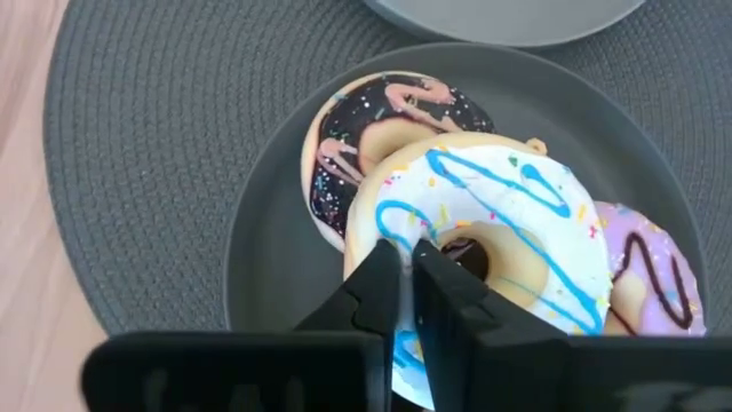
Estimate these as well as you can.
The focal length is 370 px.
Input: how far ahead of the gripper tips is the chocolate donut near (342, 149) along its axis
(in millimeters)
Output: ~42 millimeters
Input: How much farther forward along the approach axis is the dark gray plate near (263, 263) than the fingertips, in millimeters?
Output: ~39 millimeters
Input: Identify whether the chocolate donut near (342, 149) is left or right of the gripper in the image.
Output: Left
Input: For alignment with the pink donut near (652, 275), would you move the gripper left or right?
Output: Right
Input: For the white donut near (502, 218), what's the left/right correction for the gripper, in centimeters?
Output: 2.9 centimeters to the right
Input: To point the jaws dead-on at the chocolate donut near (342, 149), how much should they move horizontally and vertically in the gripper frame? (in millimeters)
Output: 19 millimeters to the left; 27 millimeters up
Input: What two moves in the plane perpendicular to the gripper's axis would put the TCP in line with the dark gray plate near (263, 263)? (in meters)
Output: 0.053 meters to the left; 0.021 meters down
